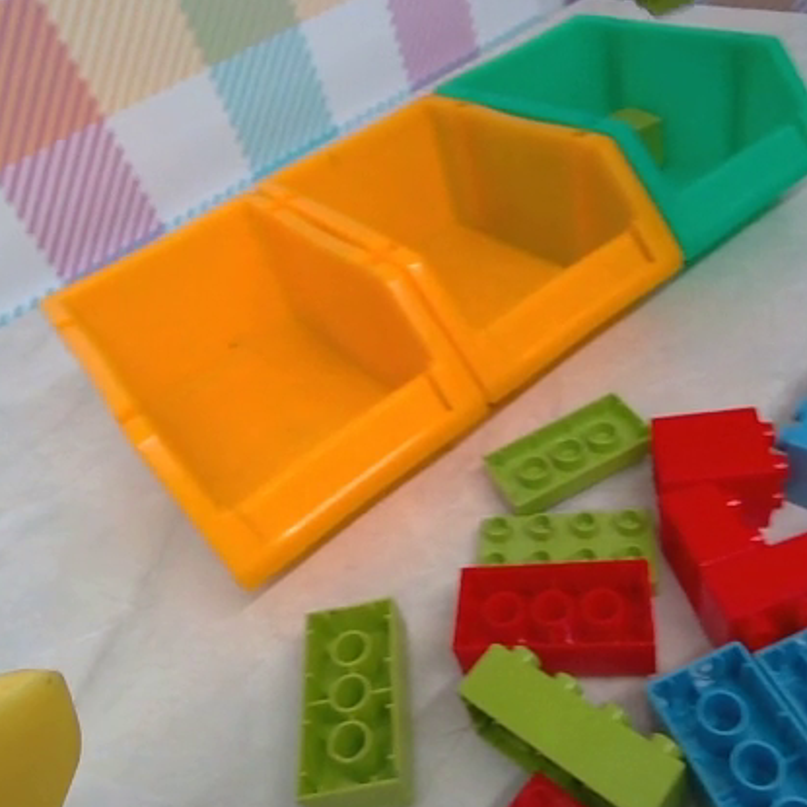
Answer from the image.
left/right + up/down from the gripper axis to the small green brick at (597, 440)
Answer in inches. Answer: The sideways and vertical offset from the gripper's axis to the small green brick at (597, 440) is 2.4 inches right and 2.8 inches down.
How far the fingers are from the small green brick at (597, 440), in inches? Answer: The small green brick at (597, 440) is located 9.1 inches from the end effector's fingertips.
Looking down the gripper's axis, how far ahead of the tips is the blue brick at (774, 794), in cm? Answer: Looking down the gripper's axis, the fingertips are behind the blue brick at (774, 794) by 6.4 centimetres.
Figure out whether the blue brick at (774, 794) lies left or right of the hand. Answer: From the hand's current position, the blue brick at (774, 794) is to the right.
